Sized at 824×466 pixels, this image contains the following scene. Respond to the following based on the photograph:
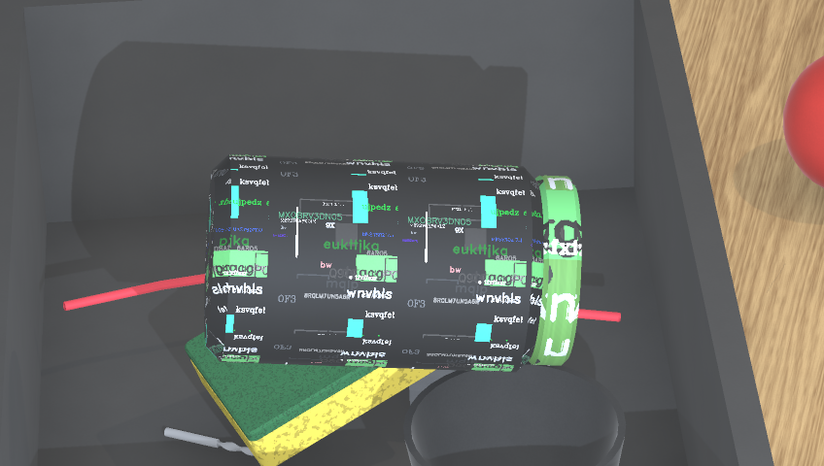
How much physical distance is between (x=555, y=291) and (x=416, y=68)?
273mm

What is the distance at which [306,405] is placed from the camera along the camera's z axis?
1532 mm

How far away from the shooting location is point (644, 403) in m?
1.601

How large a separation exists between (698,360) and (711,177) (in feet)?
0.866

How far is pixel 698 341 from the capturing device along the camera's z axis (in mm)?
1492

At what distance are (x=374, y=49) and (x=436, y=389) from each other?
0.250m

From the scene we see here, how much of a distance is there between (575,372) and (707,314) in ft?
0.217

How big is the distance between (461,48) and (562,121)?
0.206 ft

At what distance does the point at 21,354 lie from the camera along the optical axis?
5.025 ft

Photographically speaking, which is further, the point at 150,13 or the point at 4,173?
the point at 150,13

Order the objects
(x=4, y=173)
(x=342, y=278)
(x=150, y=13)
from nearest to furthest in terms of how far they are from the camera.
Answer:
1. (x=342, y=278)
2. (x=4, y=173)
3. (x=150, y=13)

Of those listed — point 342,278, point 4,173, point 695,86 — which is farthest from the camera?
point 695,86

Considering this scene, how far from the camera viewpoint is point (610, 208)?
1.724 meters

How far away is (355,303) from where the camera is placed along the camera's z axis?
4.710 ft

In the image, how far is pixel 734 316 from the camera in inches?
57.17

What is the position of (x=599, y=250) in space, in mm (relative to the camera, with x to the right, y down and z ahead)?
(85, 8, 1696)

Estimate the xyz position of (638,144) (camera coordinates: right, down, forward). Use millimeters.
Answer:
(104, -41, 1699)

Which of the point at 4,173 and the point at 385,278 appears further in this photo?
the point at 4,173

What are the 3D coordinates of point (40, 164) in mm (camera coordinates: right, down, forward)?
(-171, -32, 1710)

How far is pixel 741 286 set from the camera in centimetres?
167.4

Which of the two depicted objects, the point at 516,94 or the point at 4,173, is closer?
the point at 4,173

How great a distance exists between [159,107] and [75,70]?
43 millimetres

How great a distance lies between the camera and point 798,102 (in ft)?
5.599
